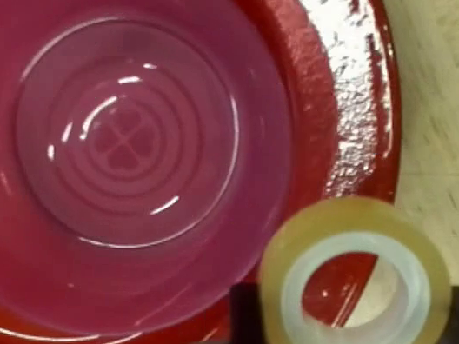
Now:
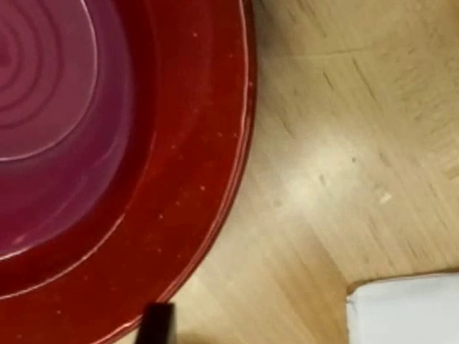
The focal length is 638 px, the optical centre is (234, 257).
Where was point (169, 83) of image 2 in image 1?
[307, 186]
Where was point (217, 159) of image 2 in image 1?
[346, 264]
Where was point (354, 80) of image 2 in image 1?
out of view
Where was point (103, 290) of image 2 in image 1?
out of view
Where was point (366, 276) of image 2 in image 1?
out of view
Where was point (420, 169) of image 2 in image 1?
out of view
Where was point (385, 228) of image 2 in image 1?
out of view
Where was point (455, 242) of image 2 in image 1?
out of view
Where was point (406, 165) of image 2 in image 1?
out of view
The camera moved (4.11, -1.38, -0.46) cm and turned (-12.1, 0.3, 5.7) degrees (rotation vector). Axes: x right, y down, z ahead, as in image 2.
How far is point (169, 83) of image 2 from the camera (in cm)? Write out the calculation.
Match in image 1: (307, 186)
Lens distortion: small
Corrected for the turn = (307, 186) rotated by (12.1, -0.3, -5.7) degrees = (292, 37)
Shift in x = 292 - 169 = 123 px
Pixels from centre = 292 - 234 = 58 px
Depth = (focal length * move right - pixels from centre * move ahead) / shift = (638 * 4.11 - 58 * (-0.46)) / 123 = (2622.18 - (-26.68)) / 123 = 2648.86 / 123 = 21.5 cm
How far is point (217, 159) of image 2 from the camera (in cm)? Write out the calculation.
Match in image 1: (346, 264)
Lens distortion: small
Corrected for the turn = (346, 264) rotated by (12.1, -0.3, -5.7) degrees = (338, 116)
Shift in x = 338 - 217 = 121 px
Pixels from centre = 338 - 234 = 104 px
Depth = (focal length * move right - pixels from centre * move ahead) / shift = (638 * 4.11 - 104 * (-0.46)) / 121 = (2622.18 - (-47.84)) / 121 = 2670.02 / 121 = 22.1 cm
